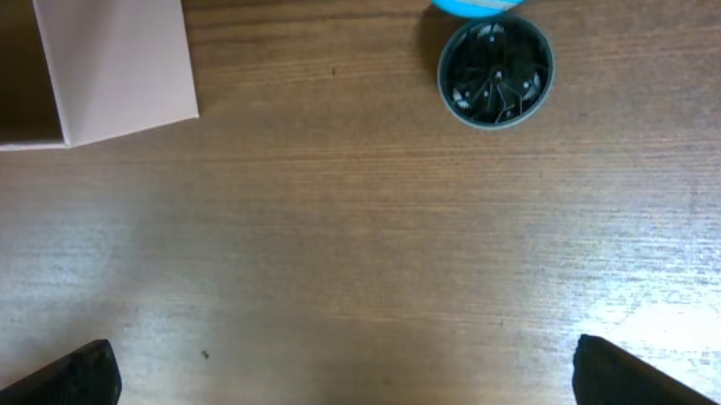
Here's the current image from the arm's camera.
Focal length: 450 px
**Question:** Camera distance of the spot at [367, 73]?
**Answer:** About 246 millimetres from the camera.

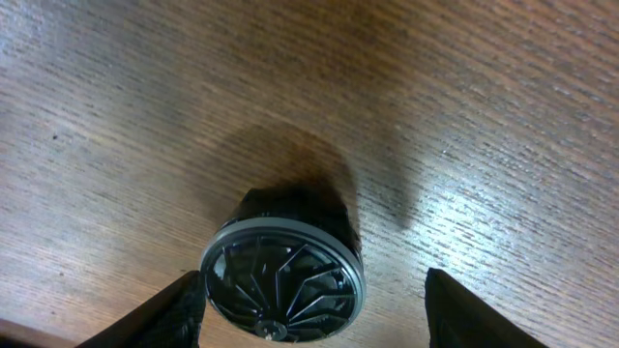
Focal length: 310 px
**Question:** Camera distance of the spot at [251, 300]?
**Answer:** About 93 millimetres from the camera.

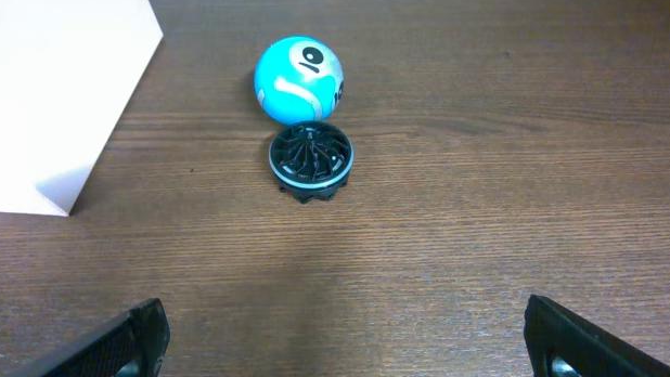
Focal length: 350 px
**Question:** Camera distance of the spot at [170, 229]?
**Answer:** About 216 millimetres from the camera.

